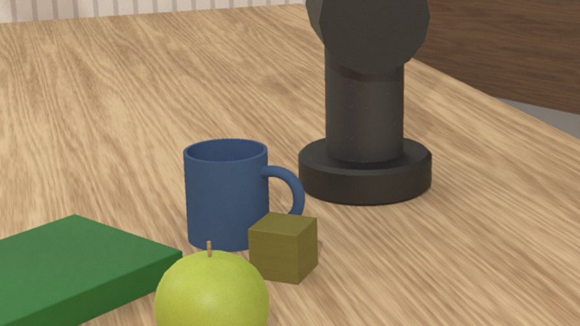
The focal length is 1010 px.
is the cube at (283, 247) closer than 40 cm to the camera
A) No
B) Yes
-> A
Compute the depth of the spot at pixel (467, 156) in camera coordinates.
A) 238.4 cm
B) 106.4 cm
C) 159.3 cm
-> B
Camera-wise, the spot at pixel (107, 84) or the spot at pixel (490, 214), which is closer?
A) the spot at pixel (490, 214)
B) the spot at pixel (107, 84)
-> A
Depth to the spot at pixel (371, 117), please.
A) 23.6 cm
B) 58.7 cm
C) 37.2 cm
D) 92.6 cm
-> D
Is it the mug at (230, 191) or the spot at pixel (156, 7) that's closer to the camera?
A) the spot at pixel (156, 7)
B) the mug at (230, 191)
-> B
What depth does the camera see the spot at pixel (108, 276) at?
A) 73.0 cm
B) 146.7 cm
C) 103.5 cm
D) 51.5 cm
-> A
